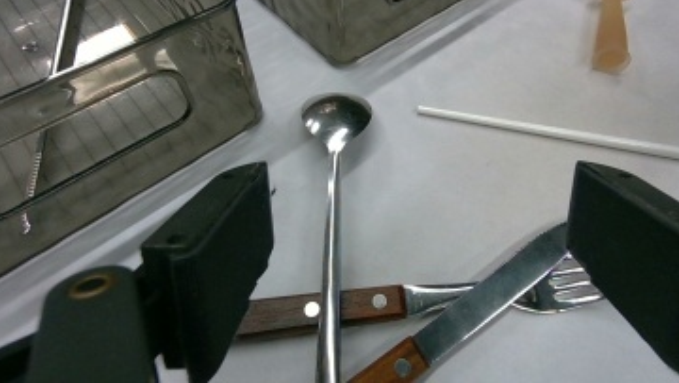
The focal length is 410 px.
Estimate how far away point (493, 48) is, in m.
0.265
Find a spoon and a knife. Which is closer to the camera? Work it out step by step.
Spoon: at (336, 114), depth ≈ 21.7 cm
Knife: at (414, 355), depth ≈ 15.4 cm
Depths: 15.4 < 21.7
Closer: knife
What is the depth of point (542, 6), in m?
0.293
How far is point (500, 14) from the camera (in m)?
0.284
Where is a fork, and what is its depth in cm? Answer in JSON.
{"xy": [278, 317], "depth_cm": 16.0}
